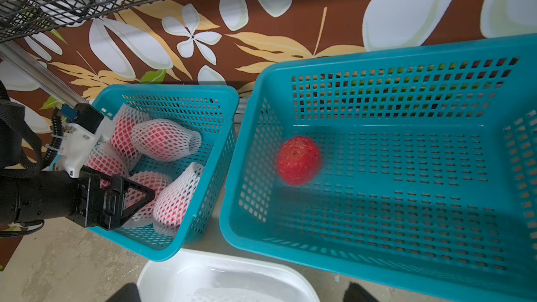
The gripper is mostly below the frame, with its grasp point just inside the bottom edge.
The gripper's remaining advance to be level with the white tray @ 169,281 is 17.2 cm.
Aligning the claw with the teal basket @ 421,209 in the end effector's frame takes 23.5 cm right and 7.7 cm down.
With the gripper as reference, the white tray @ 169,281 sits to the left.
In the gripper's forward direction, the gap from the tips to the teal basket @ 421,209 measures 17.2 cm.
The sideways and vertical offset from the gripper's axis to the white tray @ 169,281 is 11.3 cm left and 20.8 cm down.
